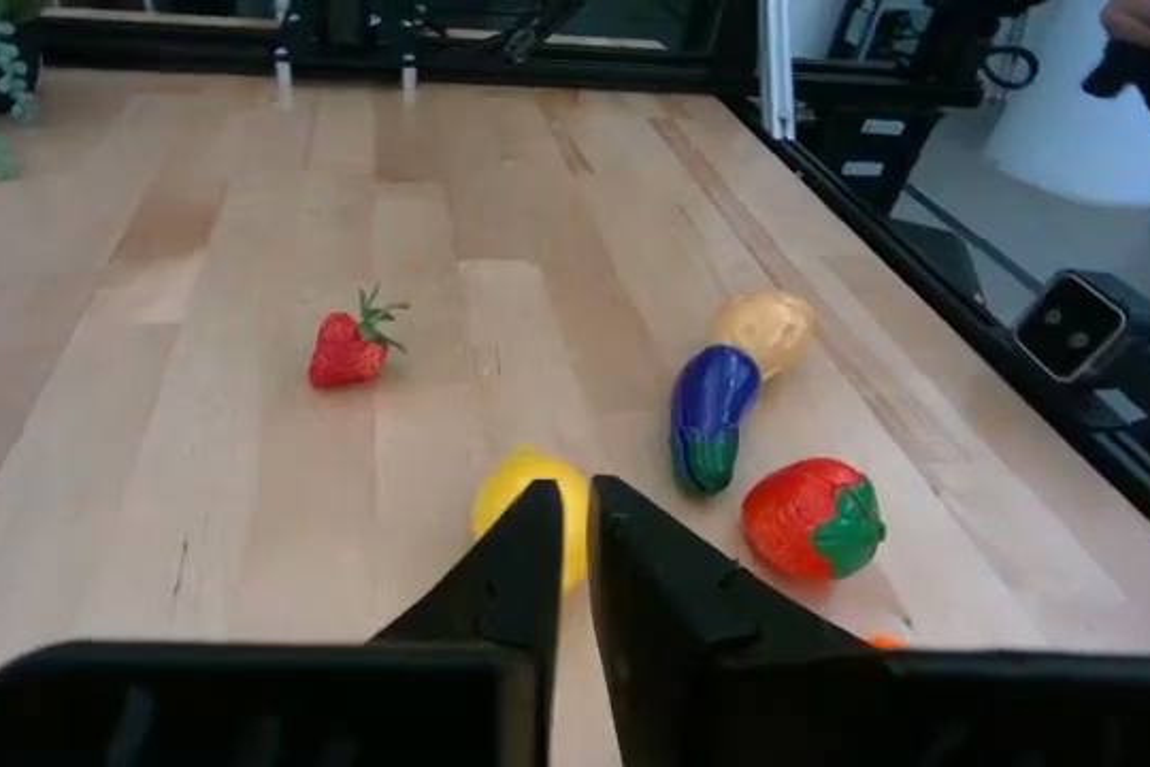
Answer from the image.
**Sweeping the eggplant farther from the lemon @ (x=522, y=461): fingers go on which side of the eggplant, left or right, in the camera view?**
left

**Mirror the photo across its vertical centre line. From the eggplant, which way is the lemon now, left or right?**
right

